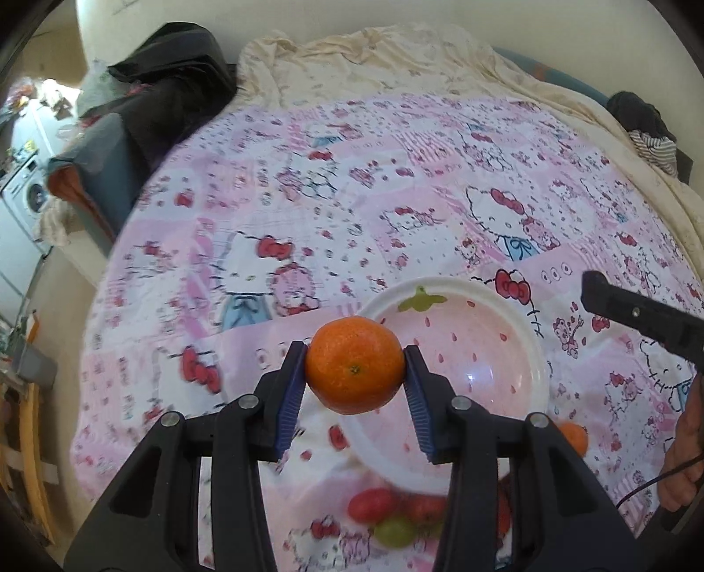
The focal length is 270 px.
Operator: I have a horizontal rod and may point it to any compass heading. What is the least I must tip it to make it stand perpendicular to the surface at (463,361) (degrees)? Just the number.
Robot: 87
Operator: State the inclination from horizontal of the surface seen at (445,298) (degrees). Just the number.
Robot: 38
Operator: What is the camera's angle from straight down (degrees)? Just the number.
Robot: 33
